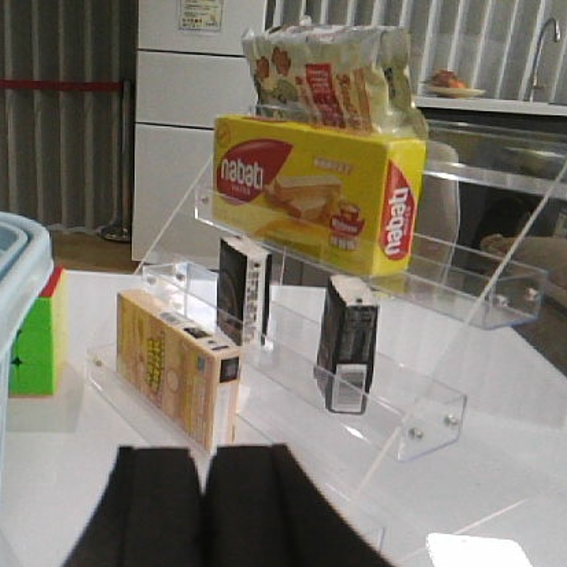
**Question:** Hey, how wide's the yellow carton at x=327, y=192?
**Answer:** Somewhere near 9.5 centimetres.

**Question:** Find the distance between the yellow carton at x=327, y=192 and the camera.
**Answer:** Roughly 48.6 centimetres.

